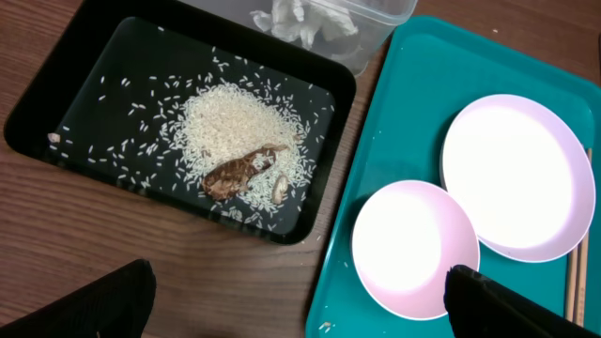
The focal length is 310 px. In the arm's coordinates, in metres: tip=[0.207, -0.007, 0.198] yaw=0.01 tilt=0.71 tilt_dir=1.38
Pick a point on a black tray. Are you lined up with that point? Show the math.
Black tray: at (115, 46)
Spot straight below the gripper: (264, 254)
Gap right in the image ≈ -0.161 m
Gap up in the image ≈ 0.207 m
Image right, in the arm's axes = (cos(yaw), sin(yaw)) = (cos(0.01), sin(0.01)) = (1.000, 0.010)
Image up, in the arm's axes = (-sin(yaw), cos(yaw)) = (-0.010, 1.000)
Move = gap right × image right + gap up × image up = -0.161 × (1.000, 0.010) + 0.207 × (-0.010, 1.000) = (-0.163, 0.205) m
Target = tip + move = (0.207, -0.007) + (-0.163, 0.205) = (0.044, 0.198) m
Distance to move = √((-0.163)² + 0.205²) = 0.262 m
Lined up (within 0.02 m)? 0.262 ≥ 0.02, so no
